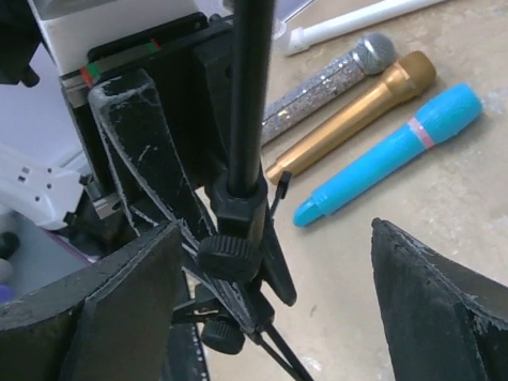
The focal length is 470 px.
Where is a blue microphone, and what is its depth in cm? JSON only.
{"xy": [452, 109], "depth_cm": 46.8}
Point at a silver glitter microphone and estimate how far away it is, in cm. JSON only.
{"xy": [370, 57], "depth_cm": 56.1}
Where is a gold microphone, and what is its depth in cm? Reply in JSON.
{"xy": [409, 77], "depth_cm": 51.5}
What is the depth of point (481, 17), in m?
0.55
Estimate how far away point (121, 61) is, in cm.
16.8
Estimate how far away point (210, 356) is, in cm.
51.7
